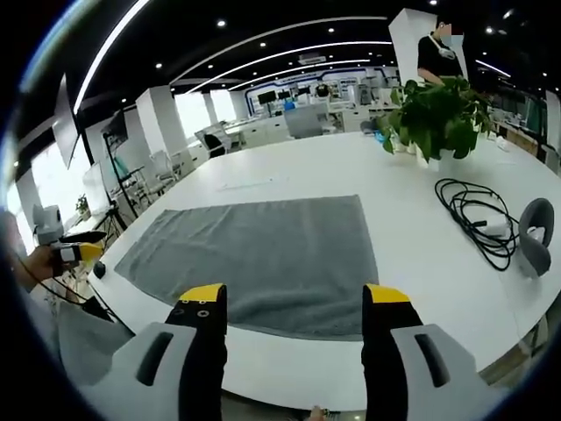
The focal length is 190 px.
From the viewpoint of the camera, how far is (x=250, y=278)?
295 mm

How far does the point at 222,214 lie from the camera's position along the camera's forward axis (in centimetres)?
50.9

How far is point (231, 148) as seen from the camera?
283.4cm

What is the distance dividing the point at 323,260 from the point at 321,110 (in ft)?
8.388

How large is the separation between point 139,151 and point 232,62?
3.588 m

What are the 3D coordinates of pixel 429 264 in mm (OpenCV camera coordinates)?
(227, 98, 224)

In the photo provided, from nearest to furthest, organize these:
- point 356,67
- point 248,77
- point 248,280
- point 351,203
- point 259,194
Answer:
point 248,280
point 351,203
point 259,194
point 356,67
point 248,77

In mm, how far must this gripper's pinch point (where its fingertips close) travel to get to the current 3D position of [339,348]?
136

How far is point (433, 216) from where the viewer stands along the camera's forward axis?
12.11 inches

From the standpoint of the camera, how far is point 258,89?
18.569 ft

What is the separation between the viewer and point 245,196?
0.573m

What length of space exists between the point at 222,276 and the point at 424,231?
0.394 meters

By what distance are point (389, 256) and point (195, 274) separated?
369 mm

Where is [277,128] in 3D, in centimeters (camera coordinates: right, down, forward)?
(-19.7, -116.8, 268.8)

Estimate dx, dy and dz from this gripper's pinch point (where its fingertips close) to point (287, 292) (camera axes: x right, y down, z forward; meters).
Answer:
(-0.015, 0.079, 0.131)

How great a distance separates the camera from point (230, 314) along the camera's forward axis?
238 millimetres

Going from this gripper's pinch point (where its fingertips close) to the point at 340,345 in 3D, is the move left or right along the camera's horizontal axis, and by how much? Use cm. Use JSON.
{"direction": "right", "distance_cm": 5.0}

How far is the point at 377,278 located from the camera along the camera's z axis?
0.788 ft

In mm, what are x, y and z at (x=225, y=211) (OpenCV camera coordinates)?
(-188, 23, 516)

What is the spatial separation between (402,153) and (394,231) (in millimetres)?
454

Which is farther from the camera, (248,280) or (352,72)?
(352,72)

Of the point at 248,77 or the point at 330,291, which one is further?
the point at 248,77

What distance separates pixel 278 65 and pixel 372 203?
6.921m

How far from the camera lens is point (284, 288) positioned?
26.5 centimetres

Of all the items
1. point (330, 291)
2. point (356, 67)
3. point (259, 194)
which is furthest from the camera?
point (356, 67)

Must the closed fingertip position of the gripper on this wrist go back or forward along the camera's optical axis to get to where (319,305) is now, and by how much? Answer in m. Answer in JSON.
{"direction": "forward", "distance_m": 0.100}
